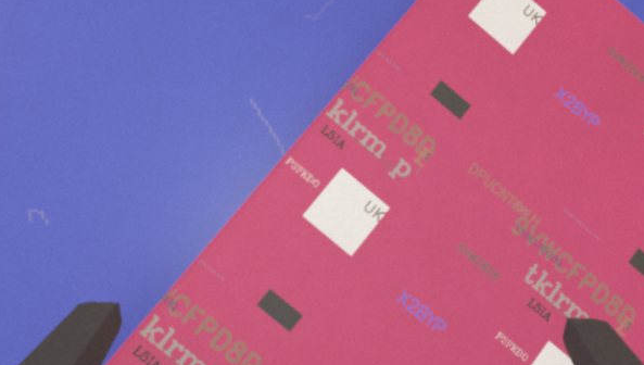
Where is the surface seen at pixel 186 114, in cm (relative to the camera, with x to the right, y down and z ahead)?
(-3.6, -1.8, 15.4)

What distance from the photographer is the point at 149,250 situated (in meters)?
0.15

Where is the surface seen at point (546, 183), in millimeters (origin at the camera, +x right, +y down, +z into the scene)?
(57, 0, 145)

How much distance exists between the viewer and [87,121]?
0.497 ft

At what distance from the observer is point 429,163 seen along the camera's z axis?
0.14m

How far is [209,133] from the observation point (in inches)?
6.06

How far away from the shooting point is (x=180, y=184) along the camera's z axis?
15.2cm

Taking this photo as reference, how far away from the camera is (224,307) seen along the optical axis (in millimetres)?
135

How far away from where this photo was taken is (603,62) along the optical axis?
150 mm

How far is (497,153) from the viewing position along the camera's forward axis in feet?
0.47
